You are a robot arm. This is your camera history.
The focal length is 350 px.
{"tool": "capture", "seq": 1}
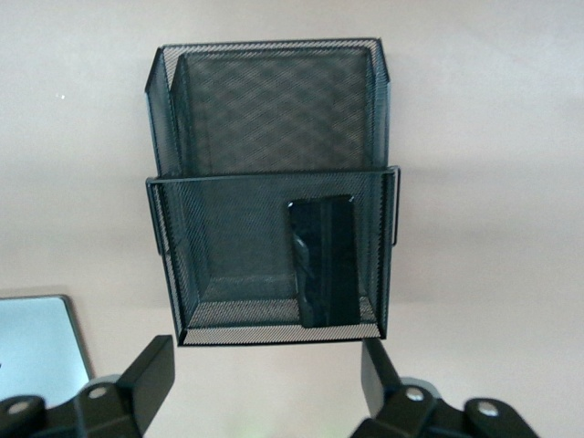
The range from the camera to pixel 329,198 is 37 centimetres.
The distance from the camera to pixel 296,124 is 48 centimetres.
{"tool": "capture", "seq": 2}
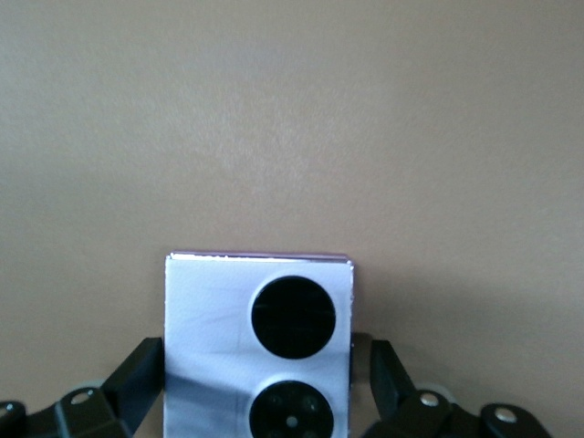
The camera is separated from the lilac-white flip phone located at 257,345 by 14 centimetres.
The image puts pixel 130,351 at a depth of 16 centimetres.
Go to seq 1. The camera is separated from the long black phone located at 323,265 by 39 centimetres.
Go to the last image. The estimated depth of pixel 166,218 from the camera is 16 centimetres.
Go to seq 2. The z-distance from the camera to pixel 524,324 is 15 centimetres.
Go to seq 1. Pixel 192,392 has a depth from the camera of 62 centimetres.
